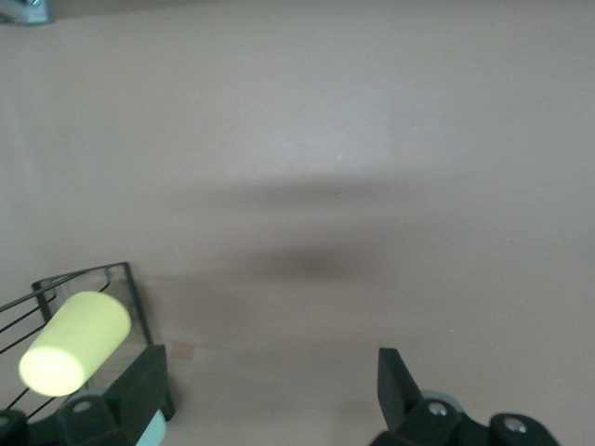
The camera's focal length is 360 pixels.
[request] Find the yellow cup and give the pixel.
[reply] (74,342)
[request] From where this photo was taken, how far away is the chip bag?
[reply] No chip bag in view, so I can't say.
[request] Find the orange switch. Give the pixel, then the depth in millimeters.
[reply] I can't find the orange switch in this picture.
